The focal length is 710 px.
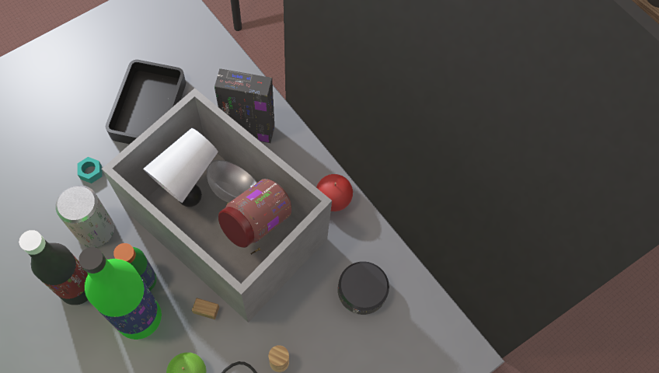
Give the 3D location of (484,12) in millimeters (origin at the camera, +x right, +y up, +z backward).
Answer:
(257, 288, -1173)

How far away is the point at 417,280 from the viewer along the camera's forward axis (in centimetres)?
122.1

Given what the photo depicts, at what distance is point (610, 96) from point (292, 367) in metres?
0.646

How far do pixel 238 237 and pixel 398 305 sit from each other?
0.308m

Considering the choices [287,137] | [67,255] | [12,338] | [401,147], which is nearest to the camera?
[67,255]

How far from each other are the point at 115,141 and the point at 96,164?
0.065m

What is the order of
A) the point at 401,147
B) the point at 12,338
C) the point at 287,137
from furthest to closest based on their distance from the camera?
1. the point at 401,147
2. the point at 287,137
3. the point at 12,338

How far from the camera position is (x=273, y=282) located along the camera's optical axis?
1.137 m

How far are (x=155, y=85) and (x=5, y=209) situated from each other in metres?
0.353

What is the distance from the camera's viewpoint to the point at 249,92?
116.9 centimetres

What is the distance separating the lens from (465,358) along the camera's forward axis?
3.835ft

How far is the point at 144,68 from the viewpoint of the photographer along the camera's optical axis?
135.8 centimetres

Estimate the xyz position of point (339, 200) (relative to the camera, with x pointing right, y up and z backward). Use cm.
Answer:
(1.7, -2.5, -122.1)

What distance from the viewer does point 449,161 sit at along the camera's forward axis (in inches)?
62.19

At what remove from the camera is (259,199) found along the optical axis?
42.72 inches

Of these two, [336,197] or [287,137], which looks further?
[287,137]

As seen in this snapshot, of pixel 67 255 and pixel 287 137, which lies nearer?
pixel 67 255

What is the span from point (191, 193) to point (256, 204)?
19.3 centimetres

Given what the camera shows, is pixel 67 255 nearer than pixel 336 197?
Yes

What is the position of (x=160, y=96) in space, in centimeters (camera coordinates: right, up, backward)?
(-32.2, 17.1, -134.7)

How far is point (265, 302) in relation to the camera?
118.2cm

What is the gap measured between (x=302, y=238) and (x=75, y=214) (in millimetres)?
360

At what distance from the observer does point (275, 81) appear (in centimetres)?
235.1
